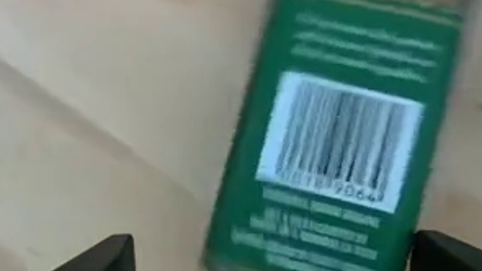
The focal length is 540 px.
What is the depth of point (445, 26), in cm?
10.9
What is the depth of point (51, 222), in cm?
16.0
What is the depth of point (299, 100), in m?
0.110
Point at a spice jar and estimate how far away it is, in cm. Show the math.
Location: (319, 204)
Endpoints: (252, 76), (440, 125)
Span in pixels = √((440 − 252)² + (125 − 76)²) = 194 px
Physical span ≈ 4.0 cm
Distance from the camera = focal length × physical span / span in pixels = 540 × 4.0 / 194 = 11.1 cm
